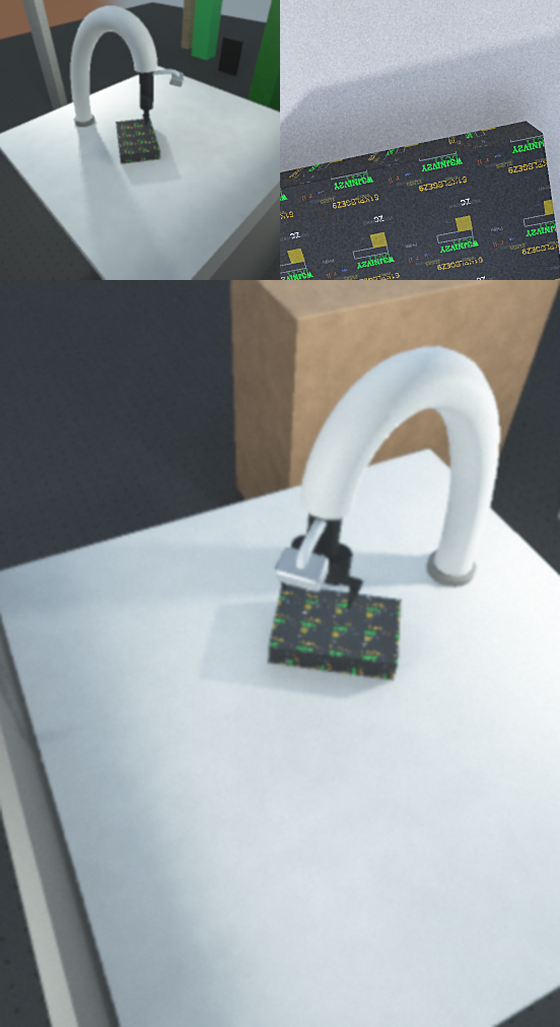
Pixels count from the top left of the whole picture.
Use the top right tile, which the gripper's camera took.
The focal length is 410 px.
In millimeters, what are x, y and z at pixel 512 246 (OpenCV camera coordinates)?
(55, 64, 240)

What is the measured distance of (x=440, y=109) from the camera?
0.270 metres

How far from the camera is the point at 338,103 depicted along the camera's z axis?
10.69 inches

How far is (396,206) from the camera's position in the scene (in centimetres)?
23.7

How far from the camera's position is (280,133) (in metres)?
0.277

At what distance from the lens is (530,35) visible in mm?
259

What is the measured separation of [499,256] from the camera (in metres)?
0.241

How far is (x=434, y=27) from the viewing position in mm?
260

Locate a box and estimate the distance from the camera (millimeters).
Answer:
(400,254), 243 millimeters

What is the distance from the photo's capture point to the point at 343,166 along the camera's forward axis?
254 mm
